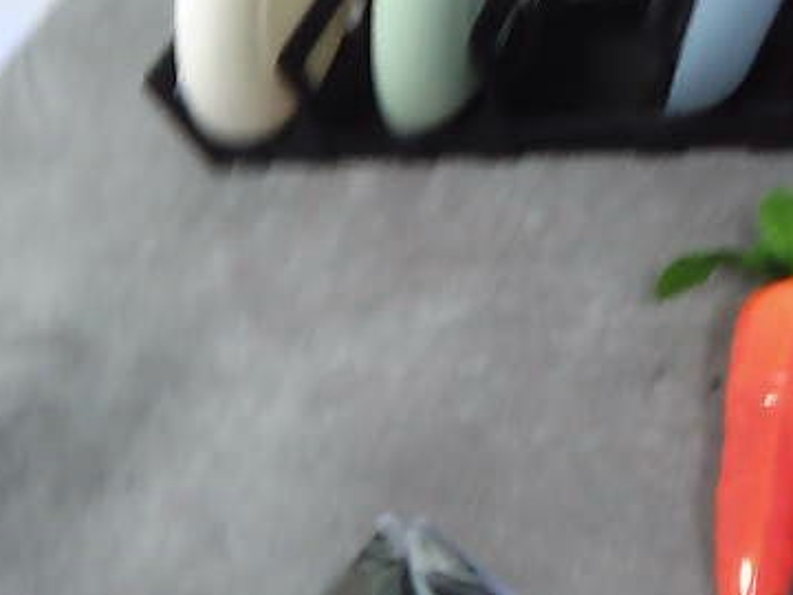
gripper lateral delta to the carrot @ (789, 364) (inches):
right: 5.3
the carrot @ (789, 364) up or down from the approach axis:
down
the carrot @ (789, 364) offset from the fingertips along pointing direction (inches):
8.2
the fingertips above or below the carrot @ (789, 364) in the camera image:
below
